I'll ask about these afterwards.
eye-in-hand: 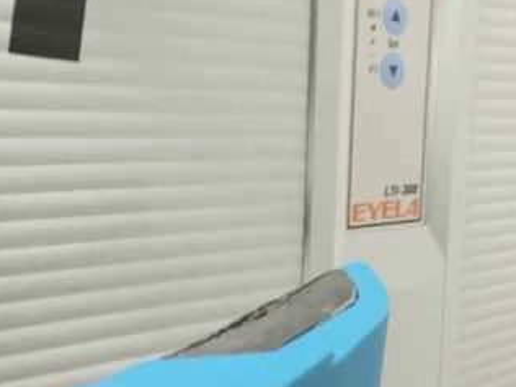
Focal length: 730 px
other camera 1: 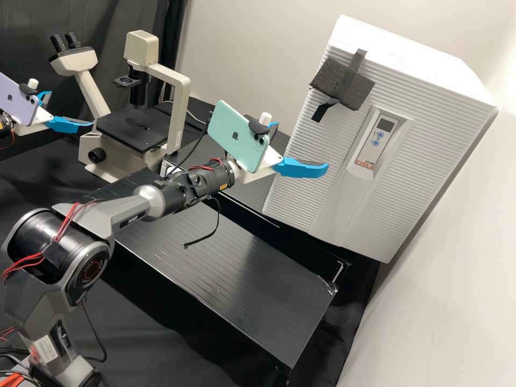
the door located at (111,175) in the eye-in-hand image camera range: 19.7 centimetres.
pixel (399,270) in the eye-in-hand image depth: 25.7 centimetres.
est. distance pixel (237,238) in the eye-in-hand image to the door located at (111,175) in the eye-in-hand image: 4.5 centimetres.
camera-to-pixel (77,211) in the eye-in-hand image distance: 19.4 centimetres.
